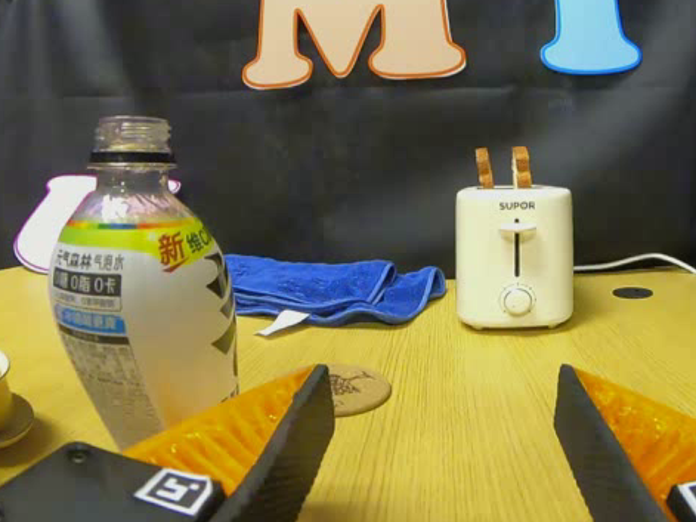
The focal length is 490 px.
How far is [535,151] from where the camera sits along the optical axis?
0.65 m

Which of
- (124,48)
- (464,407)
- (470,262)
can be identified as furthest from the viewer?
(124,48)

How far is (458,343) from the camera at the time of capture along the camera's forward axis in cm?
47.2

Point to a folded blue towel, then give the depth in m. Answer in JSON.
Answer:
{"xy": [328, 287], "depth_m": 0.626}

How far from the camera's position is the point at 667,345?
37.6cm

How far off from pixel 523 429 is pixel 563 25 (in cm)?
64.2

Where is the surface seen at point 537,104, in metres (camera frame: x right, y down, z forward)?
(0.281, -0.264, 0.633)

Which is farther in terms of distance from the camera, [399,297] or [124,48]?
[124,48]

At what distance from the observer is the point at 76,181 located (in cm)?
87.8

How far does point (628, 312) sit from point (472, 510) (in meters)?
0.38

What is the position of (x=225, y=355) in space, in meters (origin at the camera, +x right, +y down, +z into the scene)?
(-0.044, 0.038, 0.161)

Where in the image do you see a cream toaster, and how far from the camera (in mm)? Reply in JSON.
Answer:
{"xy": [514, 255], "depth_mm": 453}

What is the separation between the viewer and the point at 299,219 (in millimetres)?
795

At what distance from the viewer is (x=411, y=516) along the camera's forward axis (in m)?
0.22

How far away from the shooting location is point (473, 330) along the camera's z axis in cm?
50.5

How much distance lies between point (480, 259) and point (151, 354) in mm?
390

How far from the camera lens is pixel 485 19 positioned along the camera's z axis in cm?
61.6

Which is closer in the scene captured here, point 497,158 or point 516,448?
point 516,448

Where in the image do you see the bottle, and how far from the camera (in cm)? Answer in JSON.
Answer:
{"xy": [144, 292], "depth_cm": 13.3}

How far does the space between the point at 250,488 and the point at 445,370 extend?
1.125ft
